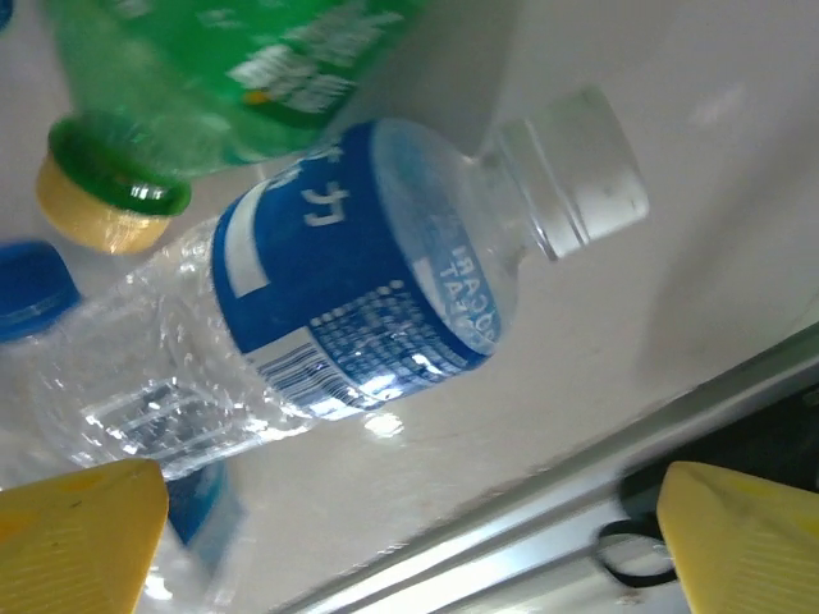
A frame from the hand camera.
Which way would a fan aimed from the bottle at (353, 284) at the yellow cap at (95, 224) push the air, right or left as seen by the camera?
Left
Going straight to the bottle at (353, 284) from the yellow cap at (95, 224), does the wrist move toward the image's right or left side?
Right
